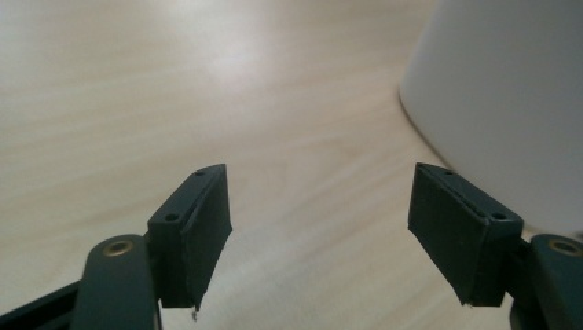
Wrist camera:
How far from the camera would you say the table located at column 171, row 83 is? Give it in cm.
23.7 cm from the camera.
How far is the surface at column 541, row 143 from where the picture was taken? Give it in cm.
17.1 cm, roughly.
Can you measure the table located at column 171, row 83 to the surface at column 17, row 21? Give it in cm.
approx 15.1 cm
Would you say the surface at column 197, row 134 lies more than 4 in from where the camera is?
Yep.
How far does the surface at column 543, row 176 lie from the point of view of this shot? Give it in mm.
Close to 176 mm.
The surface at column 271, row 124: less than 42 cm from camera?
Yep.
